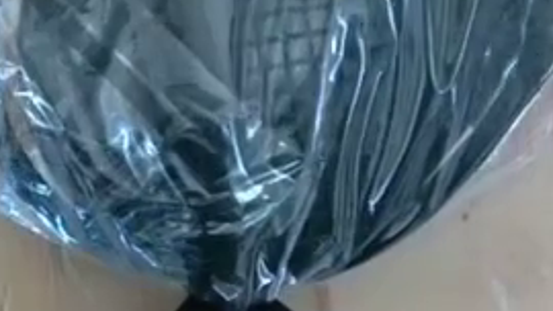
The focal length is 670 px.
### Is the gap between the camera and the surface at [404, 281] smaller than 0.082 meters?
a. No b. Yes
a

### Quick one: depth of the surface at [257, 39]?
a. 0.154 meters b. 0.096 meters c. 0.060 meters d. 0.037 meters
b

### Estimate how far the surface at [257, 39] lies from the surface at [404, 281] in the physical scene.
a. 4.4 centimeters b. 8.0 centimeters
a

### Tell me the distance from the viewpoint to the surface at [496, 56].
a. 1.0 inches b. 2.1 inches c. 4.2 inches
c

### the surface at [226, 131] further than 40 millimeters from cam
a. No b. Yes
b

